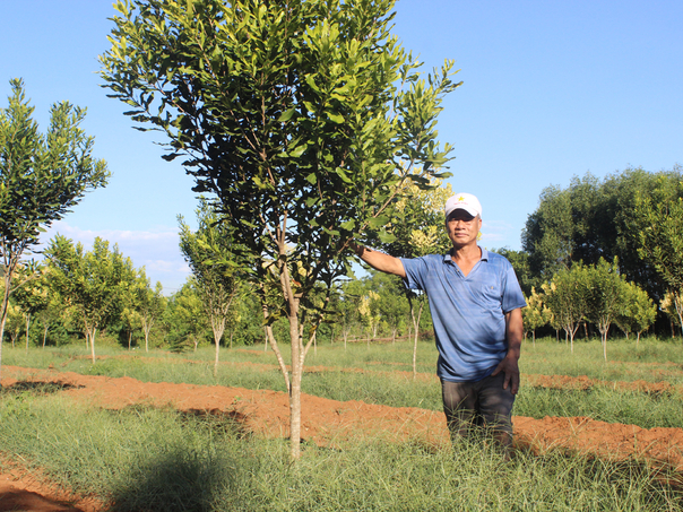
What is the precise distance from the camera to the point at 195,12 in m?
2.93

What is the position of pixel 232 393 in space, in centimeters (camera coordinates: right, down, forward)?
(-231, 292, 930)

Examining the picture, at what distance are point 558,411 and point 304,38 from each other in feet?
23.0

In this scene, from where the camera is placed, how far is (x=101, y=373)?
46.7ft

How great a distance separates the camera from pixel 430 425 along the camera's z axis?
4288mm

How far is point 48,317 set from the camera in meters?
29.9

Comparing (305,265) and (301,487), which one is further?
(305,265)

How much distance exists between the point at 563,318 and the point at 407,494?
25.2 metres

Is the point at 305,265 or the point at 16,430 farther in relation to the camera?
the point at 16,430

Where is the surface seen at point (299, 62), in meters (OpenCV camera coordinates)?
(-0.29, -1.30, 2.95)

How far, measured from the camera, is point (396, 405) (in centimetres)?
820

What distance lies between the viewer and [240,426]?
510 centimetres

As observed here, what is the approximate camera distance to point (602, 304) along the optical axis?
2044 cm

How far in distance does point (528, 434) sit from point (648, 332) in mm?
34858

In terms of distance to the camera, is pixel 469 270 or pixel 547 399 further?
pixel 547 399

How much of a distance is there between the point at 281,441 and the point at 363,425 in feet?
2.67

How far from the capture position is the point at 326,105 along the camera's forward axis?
277 centimetres

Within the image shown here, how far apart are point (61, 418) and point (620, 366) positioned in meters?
16.4

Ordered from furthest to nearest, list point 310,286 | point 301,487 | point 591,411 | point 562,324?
point 562,324 > point 591,411 > point 310,286 > point 301,487

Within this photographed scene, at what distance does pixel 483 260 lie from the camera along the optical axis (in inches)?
128

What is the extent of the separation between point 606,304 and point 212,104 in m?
21.4

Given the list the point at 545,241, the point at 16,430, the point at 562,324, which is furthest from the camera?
the point at 545,241

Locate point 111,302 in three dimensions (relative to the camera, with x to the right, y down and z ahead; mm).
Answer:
(-8901, 1790, 16963)
